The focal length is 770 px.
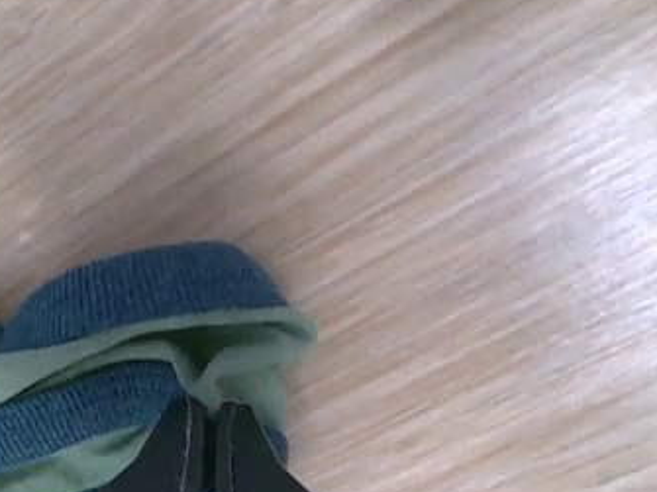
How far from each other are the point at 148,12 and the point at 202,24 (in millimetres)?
12

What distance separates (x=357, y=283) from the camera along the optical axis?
6.50 inches

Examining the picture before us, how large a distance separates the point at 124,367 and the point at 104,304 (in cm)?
1.4

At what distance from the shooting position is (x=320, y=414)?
17.0 cm

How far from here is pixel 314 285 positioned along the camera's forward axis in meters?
0.166

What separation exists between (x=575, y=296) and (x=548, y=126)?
34 millimetres

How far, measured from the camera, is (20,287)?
17.1 cm

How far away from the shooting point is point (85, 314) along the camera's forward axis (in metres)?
0.158

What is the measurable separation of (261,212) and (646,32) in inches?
3.11

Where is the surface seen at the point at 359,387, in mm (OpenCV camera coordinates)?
(7, 31, 168)

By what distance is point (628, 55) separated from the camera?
0.506 feet

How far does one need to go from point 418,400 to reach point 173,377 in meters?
0.053

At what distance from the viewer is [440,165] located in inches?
6.30

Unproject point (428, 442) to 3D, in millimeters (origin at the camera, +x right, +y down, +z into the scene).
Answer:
(22, 43, 169)

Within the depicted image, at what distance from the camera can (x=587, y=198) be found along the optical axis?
0.159 m

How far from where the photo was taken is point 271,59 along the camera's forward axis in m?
0.159

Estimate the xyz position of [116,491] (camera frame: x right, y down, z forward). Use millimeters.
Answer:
(-26, 30, 91)

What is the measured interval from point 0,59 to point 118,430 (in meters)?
0.085
